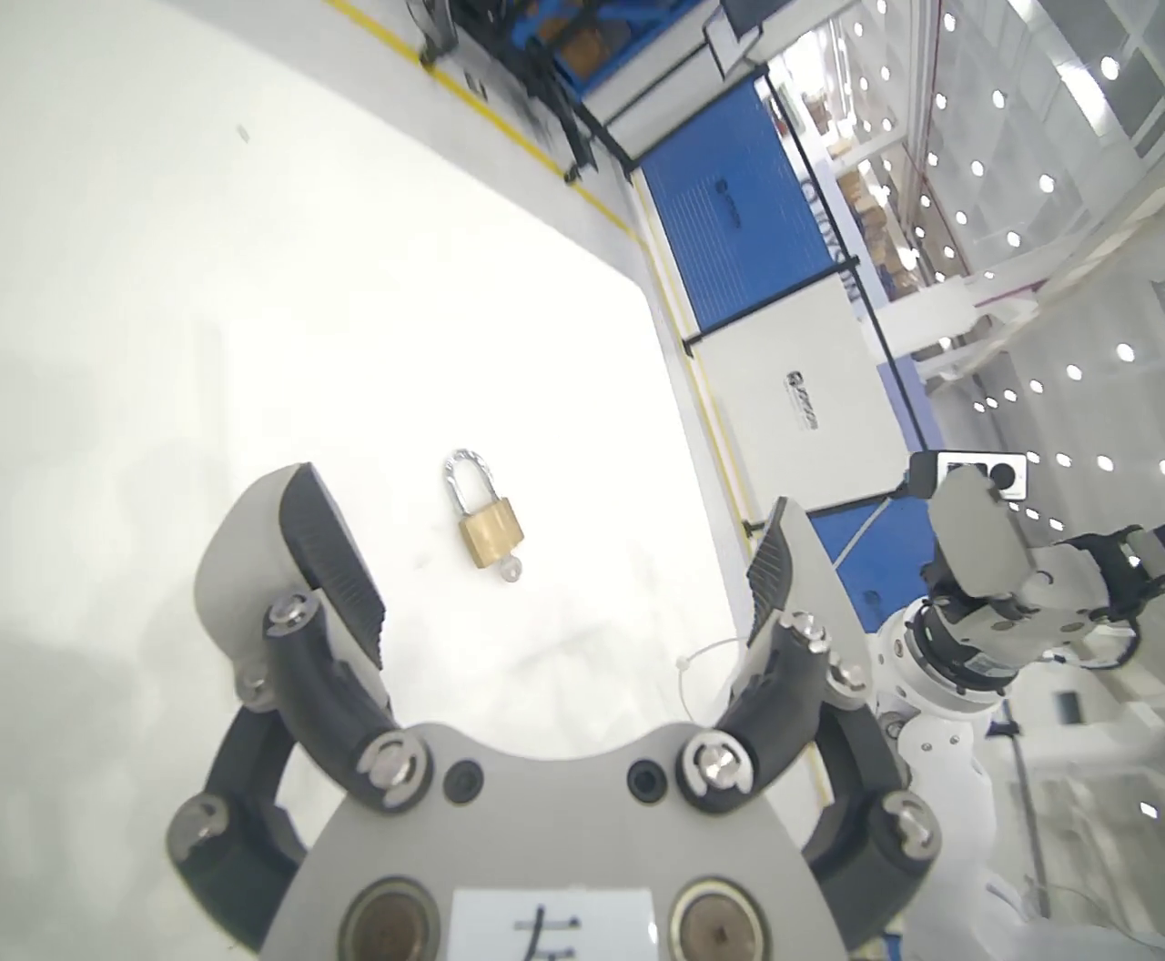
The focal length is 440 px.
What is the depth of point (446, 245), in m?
0.335
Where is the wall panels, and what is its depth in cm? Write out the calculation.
Pixel: (729, 236)
Endpoints: (665, 232), (794, 175)
Size in pixels = √((794 - 665)² + (232 - 175)²) = 141 px
Real size ≈ 86.6 cm
Depth = focal length × real size / size in pixels = 440 × 86.6 / 141 = 270.2 cm
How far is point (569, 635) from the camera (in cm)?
34.5
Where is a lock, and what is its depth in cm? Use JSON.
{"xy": [491, 532], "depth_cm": 29.1}
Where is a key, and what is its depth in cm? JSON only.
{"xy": [512, 568], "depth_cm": 31.0}
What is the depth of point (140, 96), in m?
0.183
